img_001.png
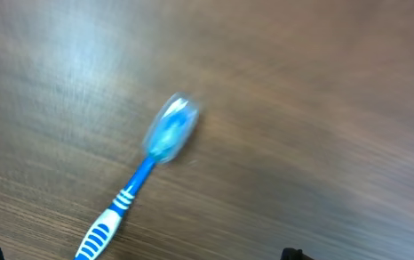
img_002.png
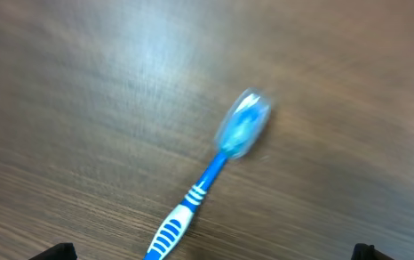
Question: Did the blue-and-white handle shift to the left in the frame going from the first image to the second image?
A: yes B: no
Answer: B

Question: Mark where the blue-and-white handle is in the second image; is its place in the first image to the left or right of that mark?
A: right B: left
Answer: B

